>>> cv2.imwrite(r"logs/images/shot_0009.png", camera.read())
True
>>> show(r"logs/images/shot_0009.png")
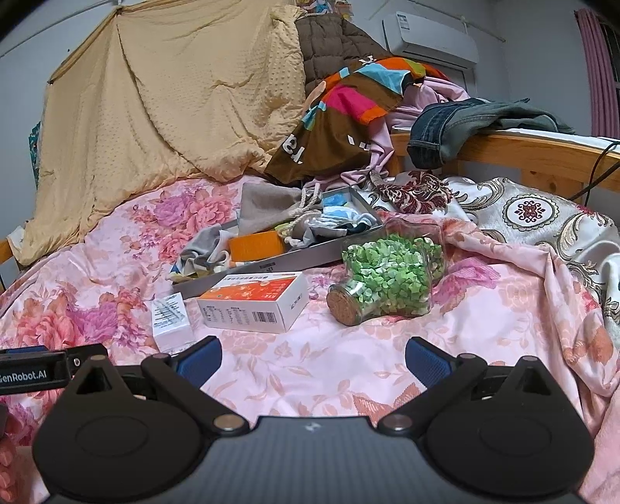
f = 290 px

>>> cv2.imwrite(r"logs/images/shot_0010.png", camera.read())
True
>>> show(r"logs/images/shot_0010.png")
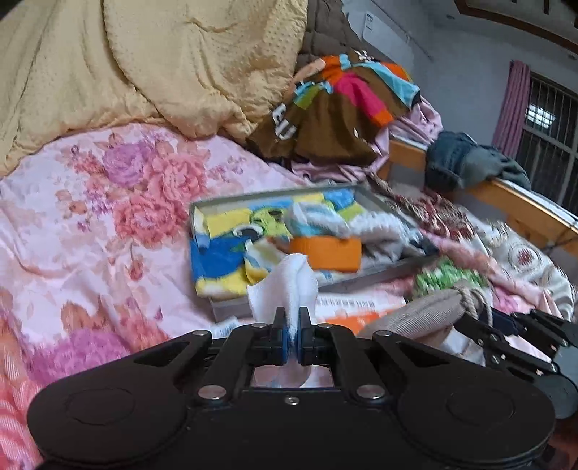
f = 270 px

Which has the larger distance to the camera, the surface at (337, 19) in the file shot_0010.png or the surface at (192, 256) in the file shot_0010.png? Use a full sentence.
In terms of distance to the camera, between the surface at (337, 19) in the file shot_0010.png and the surface at (192, 256) in the file shot_0010.png the larger belongs to the surface at (337, 19) in the file shot_0010.png.
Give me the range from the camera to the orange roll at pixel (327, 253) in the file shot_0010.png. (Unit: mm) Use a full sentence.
The camera is separated from the orange roll at pixel (327, 253) in the file shot_0010.png by 327 mm.
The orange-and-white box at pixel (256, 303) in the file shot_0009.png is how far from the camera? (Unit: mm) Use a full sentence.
The depth of the orange-and-white box at pixel (256, 303) in the file shot_0009.png is 325 mm.
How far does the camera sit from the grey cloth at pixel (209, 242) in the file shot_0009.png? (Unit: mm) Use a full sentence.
The grey cloth at pixel (209, 242) in the file shot_0009.png sits 482 mm from the camera.
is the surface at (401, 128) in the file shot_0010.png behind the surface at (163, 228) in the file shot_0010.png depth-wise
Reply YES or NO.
YES
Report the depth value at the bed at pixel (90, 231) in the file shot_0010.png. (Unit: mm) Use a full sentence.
Measured from the camera, the bed at pixel (90, 231) in the file shot_0010.png is 353 mm away.
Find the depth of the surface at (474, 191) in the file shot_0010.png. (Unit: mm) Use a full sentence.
The camera is separated from the surface at (474, 191) in the file shot_0010.png by 510 mm.
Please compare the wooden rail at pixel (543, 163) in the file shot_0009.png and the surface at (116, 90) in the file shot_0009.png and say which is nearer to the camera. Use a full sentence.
Of the wooden rail at pixel (543, 163) in the file shot_0009.png and the surface at (116, 90) in the file shot_0009.png, the one in front from the camera's view is the wooden rail at pixel (543, 163) in the file shot_0009.png.
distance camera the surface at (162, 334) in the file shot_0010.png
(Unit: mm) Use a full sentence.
The surface at (162, 334) in the file shot_0010.png has a depth from the camera of 222 mm.
